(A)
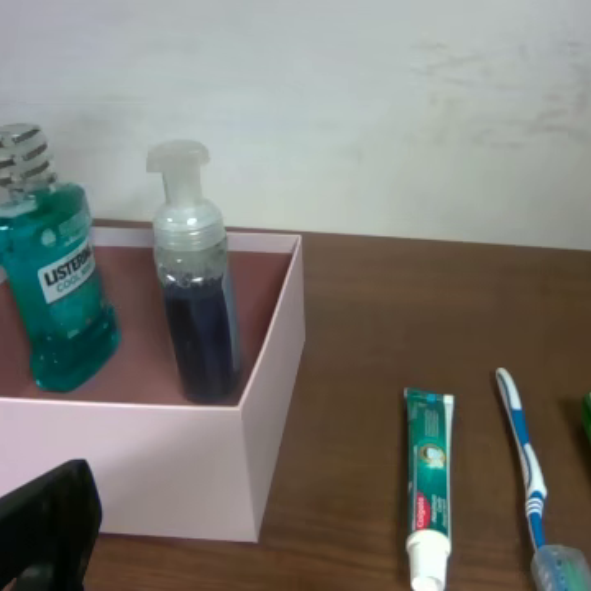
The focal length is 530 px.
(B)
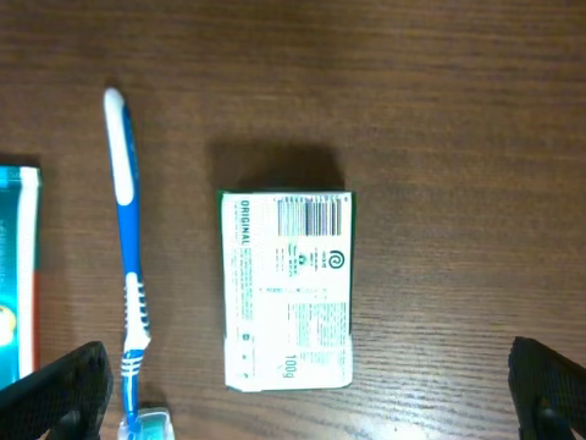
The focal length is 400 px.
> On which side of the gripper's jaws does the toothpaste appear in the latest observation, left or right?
left
